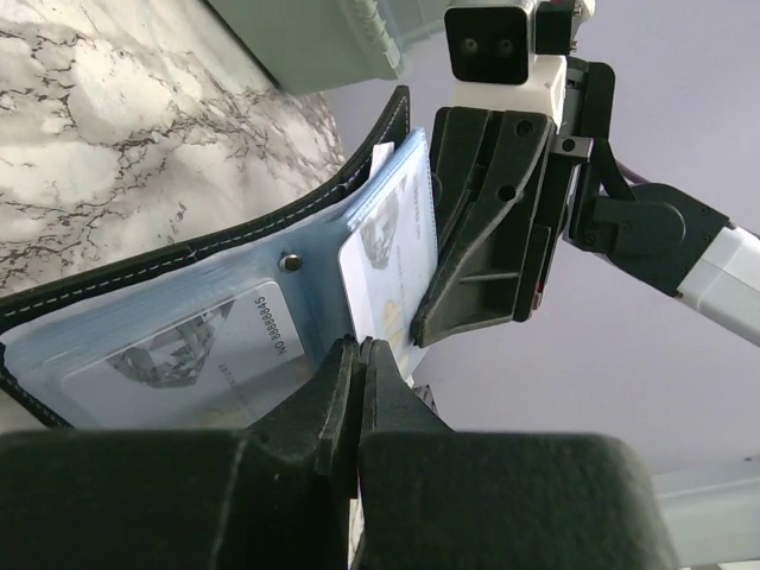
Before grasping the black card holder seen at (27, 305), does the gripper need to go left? Yes.
